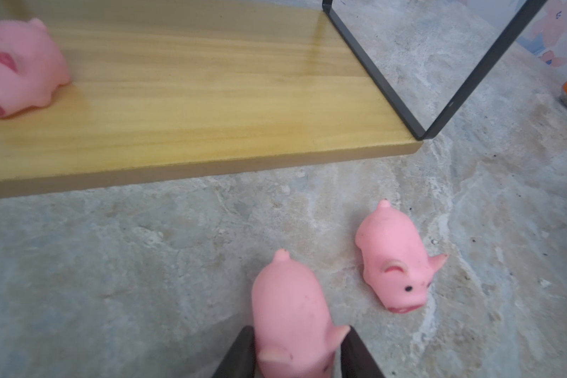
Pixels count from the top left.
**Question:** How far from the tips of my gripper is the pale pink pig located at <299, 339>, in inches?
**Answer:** 0.6 in

